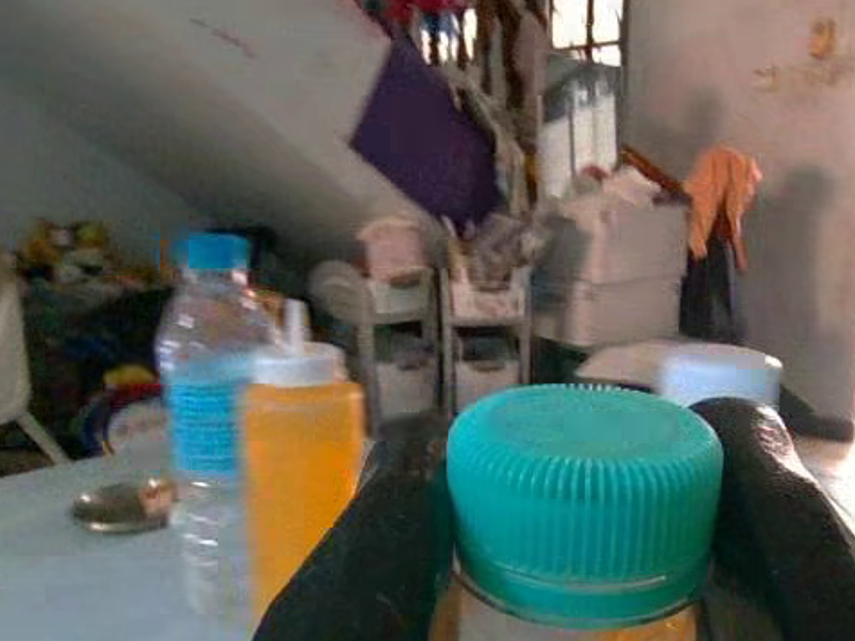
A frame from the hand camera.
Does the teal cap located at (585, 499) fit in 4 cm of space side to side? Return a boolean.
True
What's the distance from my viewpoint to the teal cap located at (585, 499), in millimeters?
68 mm
